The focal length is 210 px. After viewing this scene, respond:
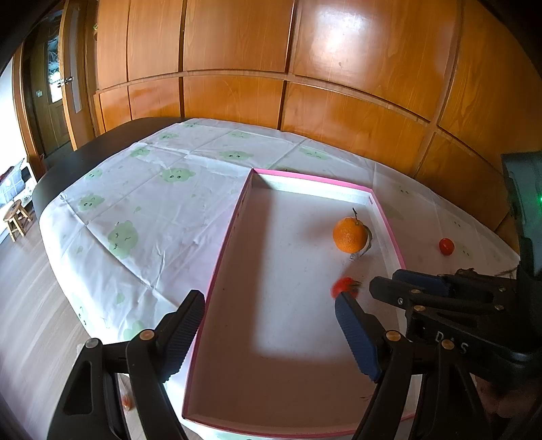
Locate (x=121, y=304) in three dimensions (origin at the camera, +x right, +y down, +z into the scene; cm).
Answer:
(-14.4, 6.7, 15.7)

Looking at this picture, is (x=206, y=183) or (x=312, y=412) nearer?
(x=312, y=412)

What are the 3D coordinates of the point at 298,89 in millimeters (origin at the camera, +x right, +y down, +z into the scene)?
(72, -366, 420)

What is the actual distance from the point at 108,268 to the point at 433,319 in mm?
281

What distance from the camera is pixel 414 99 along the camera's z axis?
31.1 centimetres

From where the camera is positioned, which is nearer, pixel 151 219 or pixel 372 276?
pixel 372 276

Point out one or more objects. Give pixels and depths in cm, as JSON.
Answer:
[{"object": "orange", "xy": [350, 235], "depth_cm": 21.0}, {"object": "small red fruit", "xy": [345, 286], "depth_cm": 18.9}, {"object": "red tomato", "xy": [446, 246], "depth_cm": 24.8}]

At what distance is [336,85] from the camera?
0.381 m

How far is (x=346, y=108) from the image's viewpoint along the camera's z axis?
407mm

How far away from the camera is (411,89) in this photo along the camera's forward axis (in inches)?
11.75

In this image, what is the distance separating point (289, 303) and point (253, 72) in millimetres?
562

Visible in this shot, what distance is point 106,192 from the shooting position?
27.4cm

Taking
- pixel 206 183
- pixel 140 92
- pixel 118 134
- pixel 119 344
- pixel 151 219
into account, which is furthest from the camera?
pixel 140 92

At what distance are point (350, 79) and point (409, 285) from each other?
0.471m

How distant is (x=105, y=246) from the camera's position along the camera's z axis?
20.1cm

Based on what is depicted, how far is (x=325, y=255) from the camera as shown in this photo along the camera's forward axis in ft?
0.734

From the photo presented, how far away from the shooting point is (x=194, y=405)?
0.107 meters

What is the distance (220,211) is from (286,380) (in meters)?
0.208
